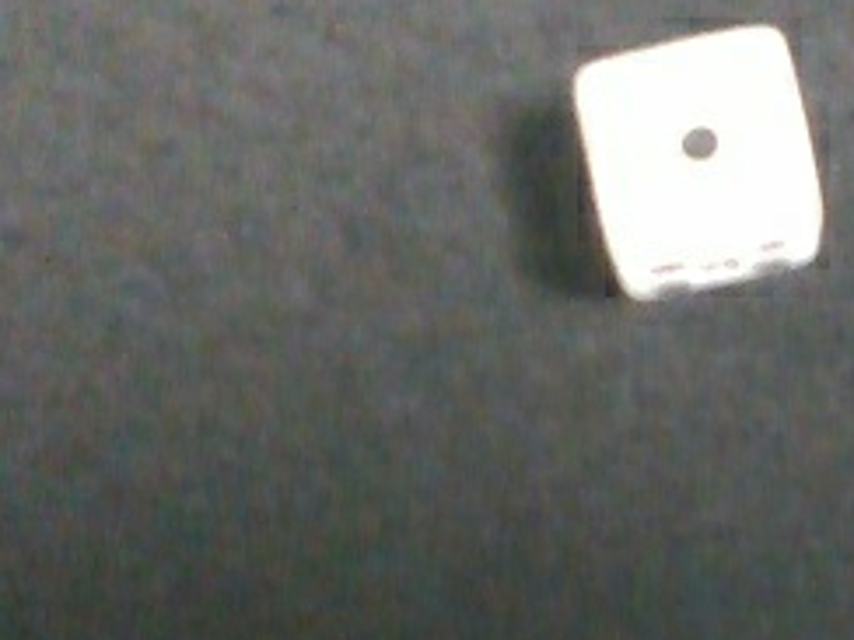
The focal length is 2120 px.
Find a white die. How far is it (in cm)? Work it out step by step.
Pixel: (694, 124)
Edge pixels: (591, 187), (810, 137)
Size in pixels = √((810 - 591)² + (187 - 137)²) = 225 px
Real size ≈ 1.7 cm
Depth = focal length × real size / size in pixels = 2120 × 1.7 / 225 = 16.0 cm
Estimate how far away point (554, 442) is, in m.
0.177
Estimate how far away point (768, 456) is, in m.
0.177
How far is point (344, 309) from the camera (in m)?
0.178
